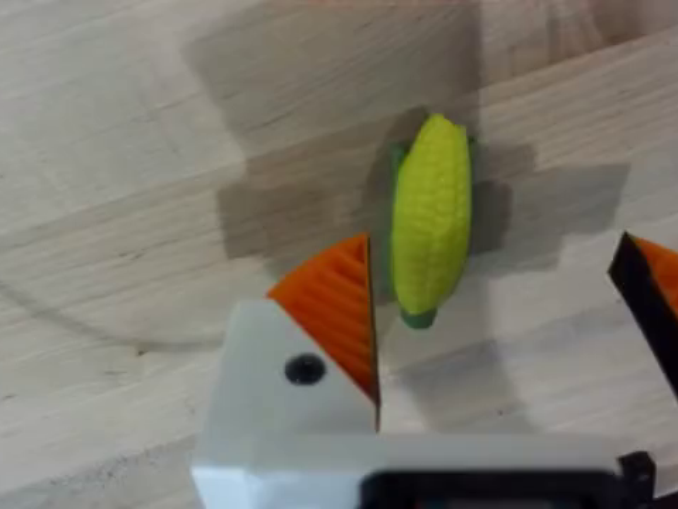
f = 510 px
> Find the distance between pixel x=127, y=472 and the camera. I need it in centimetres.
23.8 cm
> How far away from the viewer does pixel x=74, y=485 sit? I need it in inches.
9.3 in
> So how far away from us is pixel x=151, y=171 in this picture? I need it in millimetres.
168 mm
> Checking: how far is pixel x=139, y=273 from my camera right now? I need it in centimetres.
18.8 cm
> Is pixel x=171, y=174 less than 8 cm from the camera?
no
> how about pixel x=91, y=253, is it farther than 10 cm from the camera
yes
